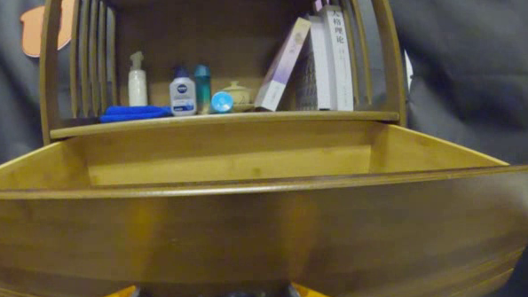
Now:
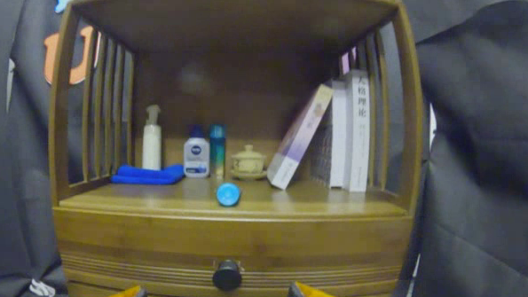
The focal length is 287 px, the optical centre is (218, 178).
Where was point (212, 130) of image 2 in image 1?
[197, 70]
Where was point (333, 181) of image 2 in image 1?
[320, 104]
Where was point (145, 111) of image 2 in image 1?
[128, 60]
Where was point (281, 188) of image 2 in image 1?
[271, 109]
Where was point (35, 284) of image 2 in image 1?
hidden
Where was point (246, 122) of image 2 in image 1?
[229, 65]
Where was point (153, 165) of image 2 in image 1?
[140, 104]
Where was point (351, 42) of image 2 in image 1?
out of view
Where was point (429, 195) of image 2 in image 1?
hidden
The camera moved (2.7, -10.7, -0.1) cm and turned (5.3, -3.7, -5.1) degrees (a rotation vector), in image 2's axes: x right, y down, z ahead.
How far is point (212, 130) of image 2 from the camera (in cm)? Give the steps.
Match in image 1: (197, 70)
Lens distortion: too large to triangulate
Depth ≈ 66.6 cm
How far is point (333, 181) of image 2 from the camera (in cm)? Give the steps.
Match in image 1: (320, 104)
Lens distortion: too large to triangulate
Depth ≈ 53.8 cm
